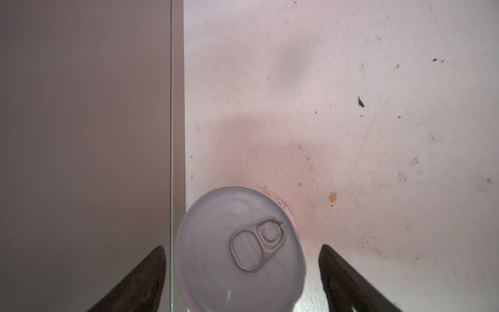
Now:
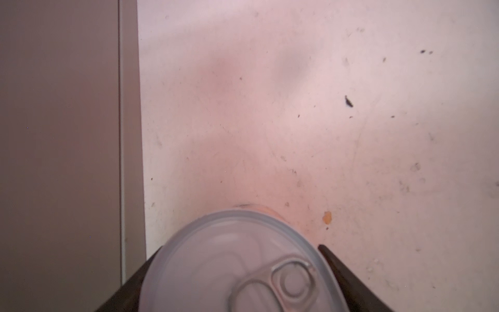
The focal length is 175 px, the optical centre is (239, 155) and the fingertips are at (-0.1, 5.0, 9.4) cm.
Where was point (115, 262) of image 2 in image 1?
[165, 214]
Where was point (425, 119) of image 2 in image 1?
[428, 121]
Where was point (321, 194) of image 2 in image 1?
[329, 177]
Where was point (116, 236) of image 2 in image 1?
[167, 196]
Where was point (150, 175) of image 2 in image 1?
[190, 154]
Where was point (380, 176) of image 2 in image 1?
[382, 166]
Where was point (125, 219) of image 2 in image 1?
[173, 184]
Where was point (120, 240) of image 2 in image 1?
[170, 199]
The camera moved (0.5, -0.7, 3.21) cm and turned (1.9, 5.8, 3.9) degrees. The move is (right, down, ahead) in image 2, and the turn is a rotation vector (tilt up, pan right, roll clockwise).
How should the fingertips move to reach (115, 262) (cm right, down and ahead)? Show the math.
In image 1: (165, 214)
Lens distortion: small
With the camera's turn undone = (165, 214) rotated by (-1.9, -5.8, -3.9) degrees = (147, 230)
Shift in x = 147 - 115 = 32 px
Pixels from centre = 147 - 239 = -92 px
Depth = (focal length × move right - pixels from centre × move ahead) / shift = (175 × 0.5 - (-92) × 3.21) / 32 = (87.5 - (-295.32)) / 32 = 382.82 / 32 = 12.0 cm
Right of the camera ≈ -8.6 cm
Down from the camera ≈ 6.9 cm
From the fingertips = (right, down, depth) - fingertips = (-8.6, 6.9, 12.0) - (-0.1, 5.0, 9.4) = (-8.5, 1.9, 2.6) cm
If I closed now, would that point be between the fingertips? no
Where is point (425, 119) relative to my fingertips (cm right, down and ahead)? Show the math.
In image 1: (428, 121)
Lens distortion: small
With the camera's turn undone = (428, 121) rotated by (-1.9, -5.8, -3.9) degrees = (390, 119)
Shift in x = 390 - 425 = -35 px
Pixels from centre = 390 - 239 = 151 px
Depth = (focal length × move right - pixels from centre × move ahead) / shift = (175 × 0.5 - 151 × 3.21) / (-35) = (87.5 - 484.71) / (-35) = -397.21 / (-35) = 11.3 cm
Right of the camera ≈ 12.1 cm
Down from the camera ≈ -2.2 cm
From the fingertips = (right, down, depth) - fingertips = (12.1, -2.2, 11.3) - (-0.1, 5.0, 9.4) = (12.2, -7.2, 1.9) cm
If I closed now, would that point be between the fingertips? no
